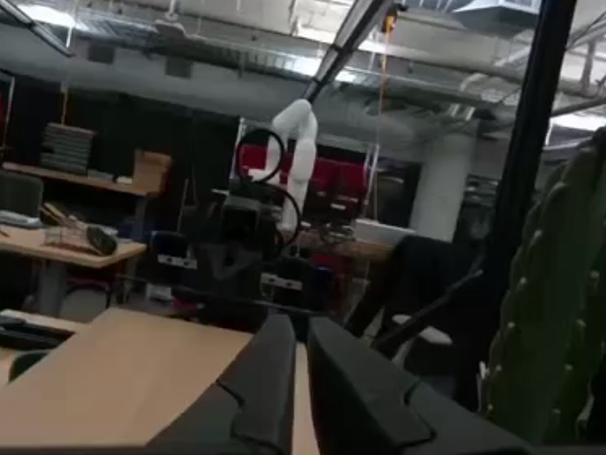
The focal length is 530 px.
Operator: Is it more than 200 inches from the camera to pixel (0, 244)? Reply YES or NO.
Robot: NO
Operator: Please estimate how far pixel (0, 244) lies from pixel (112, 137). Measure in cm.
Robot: 283.7 centimetres
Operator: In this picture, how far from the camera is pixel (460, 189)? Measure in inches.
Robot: 201.1 inches
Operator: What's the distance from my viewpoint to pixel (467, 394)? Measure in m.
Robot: 0.799 metres
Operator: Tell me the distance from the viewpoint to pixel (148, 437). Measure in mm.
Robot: 277 millimetres
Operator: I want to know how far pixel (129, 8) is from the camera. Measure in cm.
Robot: 438.9 centimetres
